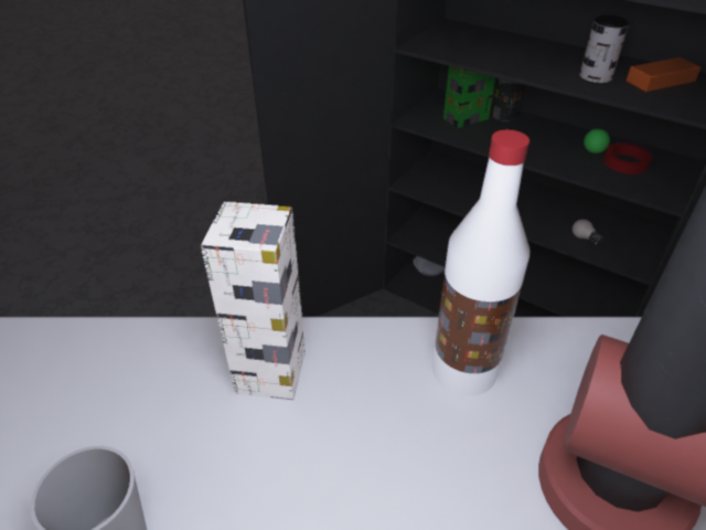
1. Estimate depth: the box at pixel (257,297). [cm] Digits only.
53.7
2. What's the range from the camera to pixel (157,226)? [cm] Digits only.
214.1
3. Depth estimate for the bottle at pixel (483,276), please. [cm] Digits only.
52.5
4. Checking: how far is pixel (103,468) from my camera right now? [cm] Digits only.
50.3
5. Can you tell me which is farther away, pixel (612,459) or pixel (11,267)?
pixel (11,267)
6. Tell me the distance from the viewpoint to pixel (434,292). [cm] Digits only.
186.4
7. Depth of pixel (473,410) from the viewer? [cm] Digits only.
62.9
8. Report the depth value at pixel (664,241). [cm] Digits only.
143.7
